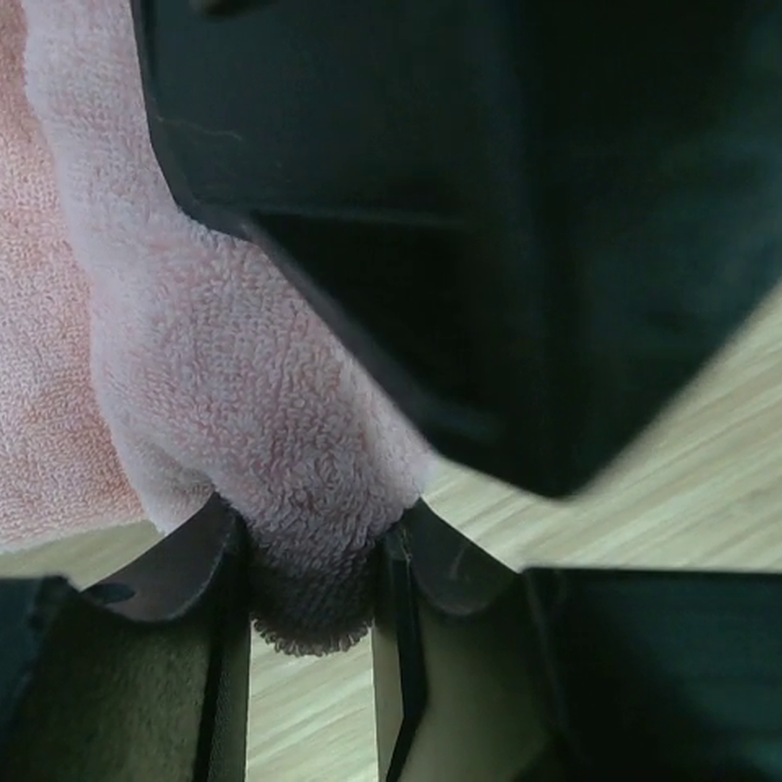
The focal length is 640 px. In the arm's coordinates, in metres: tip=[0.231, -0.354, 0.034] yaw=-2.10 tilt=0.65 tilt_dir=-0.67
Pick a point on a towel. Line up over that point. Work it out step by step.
Towel: pixel (49, 359)
Spot straight below the gripper: (321, 473)
Gap right in the image: about -0.065 m
Gap up in the image: about 0.024 m
Image right, in the arm's axes = (cos(yaw), sin(yaw)) = (cos(-2.10), sin(-2.10)) = (-0.505, -0.863)
Image up, in the arm's axes = (-sin(yaw), cos(yaw)) = (0.863, -0.505)
Move = gap right * image right + gap up * image up = -0.065 * (-0.505, -0.863) + 0.024 * (0.863, -0.505) = (0.054, 0.044) m
New position = tip + move = (0.231, -0.354) + (0.054, 0.044) = (0.285, -0.310) m
Distance to move = sqrt(0.054^2 + 0.044^2) = 0.070 m
Lined up before moving (within 0.02 m)? 0.070 >= 0.02, so no
